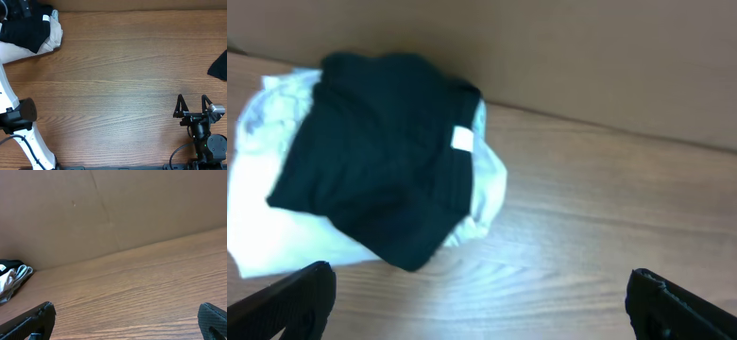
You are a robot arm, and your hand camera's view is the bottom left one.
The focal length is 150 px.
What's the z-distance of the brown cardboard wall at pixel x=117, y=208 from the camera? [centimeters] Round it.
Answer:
Close to 56 cm.
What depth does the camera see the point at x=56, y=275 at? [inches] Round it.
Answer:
Its depth is about 26 in.
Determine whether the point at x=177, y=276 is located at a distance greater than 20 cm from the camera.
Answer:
yes
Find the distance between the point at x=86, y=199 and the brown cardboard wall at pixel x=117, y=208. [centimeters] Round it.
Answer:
Somewhere around 12 cm.
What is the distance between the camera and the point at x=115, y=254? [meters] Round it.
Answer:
Maybe 0.64 m.
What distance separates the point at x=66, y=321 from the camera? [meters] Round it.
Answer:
I'd estimate 0.38 m.
